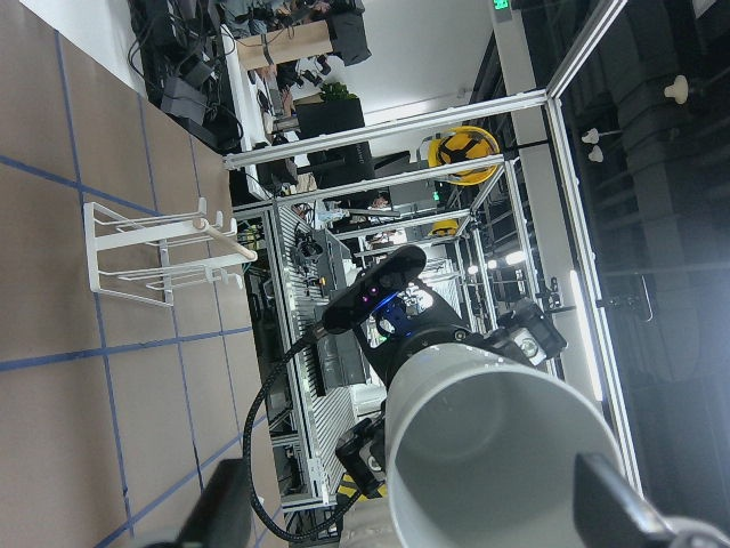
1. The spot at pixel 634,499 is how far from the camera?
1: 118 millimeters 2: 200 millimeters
1
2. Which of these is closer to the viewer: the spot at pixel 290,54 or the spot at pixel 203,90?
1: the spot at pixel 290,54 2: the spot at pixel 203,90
2
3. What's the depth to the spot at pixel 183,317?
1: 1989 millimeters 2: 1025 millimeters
2
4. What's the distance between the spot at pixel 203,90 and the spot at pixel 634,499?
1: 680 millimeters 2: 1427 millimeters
2
